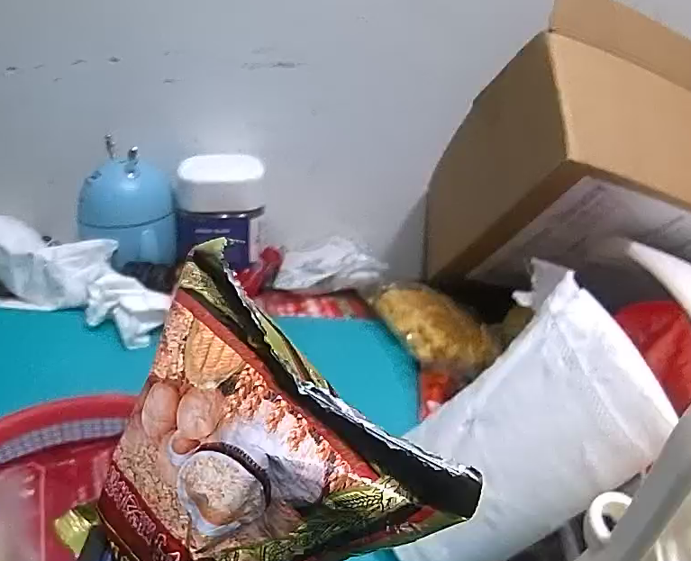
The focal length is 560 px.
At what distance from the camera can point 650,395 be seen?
0.177m

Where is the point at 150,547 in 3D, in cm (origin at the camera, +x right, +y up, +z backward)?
(-3.2, -4.5, -8.1)

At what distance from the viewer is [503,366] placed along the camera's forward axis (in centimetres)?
22.6

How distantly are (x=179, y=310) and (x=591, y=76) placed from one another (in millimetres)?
272

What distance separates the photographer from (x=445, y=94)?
45.5cm

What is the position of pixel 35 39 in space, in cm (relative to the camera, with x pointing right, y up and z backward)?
(-24.5, 22.3, -39.3)

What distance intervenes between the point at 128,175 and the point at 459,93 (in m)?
0.281

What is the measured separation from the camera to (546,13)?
423 millimetres

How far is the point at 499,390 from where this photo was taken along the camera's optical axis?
0.220 m

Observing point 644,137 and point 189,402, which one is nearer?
point 189,402

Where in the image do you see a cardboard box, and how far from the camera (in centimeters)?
(627, 161), 26.4 centimeters

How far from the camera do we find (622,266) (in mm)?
327

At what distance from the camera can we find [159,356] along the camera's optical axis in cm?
10.0

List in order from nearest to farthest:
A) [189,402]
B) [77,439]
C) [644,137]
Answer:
[189,402] < [77,439] < [644,137]

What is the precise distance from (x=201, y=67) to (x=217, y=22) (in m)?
0.042

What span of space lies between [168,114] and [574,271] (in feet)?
1.117

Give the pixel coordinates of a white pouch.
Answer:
(528, 431)

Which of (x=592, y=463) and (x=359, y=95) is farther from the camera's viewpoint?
(x=359, y=95)

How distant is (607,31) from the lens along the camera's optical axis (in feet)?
0.925
